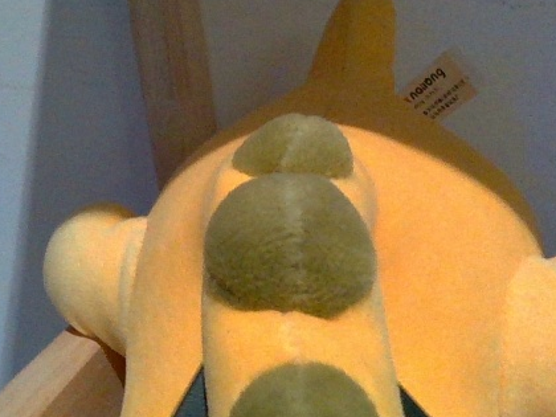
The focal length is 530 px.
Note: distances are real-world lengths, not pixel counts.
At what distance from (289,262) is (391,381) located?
2.2 cm

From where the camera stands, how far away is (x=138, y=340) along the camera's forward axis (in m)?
0.123

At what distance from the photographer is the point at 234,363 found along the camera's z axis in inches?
2.64

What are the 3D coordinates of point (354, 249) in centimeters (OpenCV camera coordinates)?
(1.0, 0.5, 7.2)

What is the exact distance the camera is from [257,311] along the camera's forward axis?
0.069m

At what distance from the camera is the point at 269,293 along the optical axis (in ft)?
0.221

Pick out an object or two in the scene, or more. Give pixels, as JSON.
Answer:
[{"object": "plush animal", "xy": [445, 229]}, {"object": "wooden shelf board", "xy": [33, 415]}, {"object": "white label", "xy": [436, 88]}]

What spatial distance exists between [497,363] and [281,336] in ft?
0.264

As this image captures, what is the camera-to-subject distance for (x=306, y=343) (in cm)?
6.5

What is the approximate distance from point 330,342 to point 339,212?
1.8cm

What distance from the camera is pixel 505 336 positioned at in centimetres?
12.9

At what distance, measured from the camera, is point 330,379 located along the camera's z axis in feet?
0.207

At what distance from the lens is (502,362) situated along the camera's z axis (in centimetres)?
12.7

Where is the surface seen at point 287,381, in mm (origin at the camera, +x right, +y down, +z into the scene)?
(1, 20, 62)
